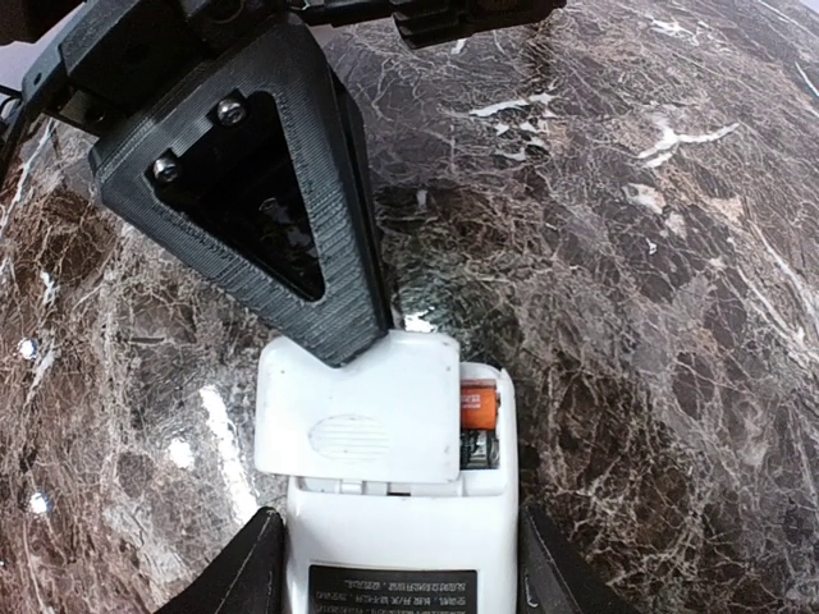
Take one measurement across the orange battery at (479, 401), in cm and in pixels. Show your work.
Real size ≈ 1.1 cm
Endpoints: (479, 381), (479, 429)
Apparent size = 429 - 381 = 48 px
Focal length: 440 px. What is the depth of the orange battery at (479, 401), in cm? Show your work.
Depth = focal length × real size / apparent size = 440 × 1.1 / 48 = 10.1 cm
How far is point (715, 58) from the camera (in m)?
0.18
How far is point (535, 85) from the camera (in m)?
0.18
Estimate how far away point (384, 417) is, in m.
0.09
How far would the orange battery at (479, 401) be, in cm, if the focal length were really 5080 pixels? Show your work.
Depth = focal length × real size / apparent size = 5080 × 1.1 / 48 = 116.4 cm
